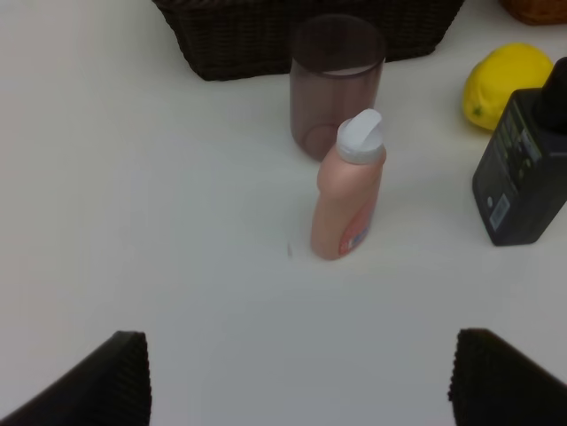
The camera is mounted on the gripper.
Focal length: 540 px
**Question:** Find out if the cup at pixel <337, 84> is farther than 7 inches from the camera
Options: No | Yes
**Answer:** Yes

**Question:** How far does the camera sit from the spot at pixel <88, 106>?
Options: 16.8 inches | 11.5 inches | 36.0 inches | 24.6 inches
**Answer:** 16.8 inches

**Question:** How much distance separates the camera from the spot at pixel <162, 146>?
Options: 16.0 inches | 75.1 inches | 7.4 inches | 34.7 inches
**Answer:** 16.0 inches

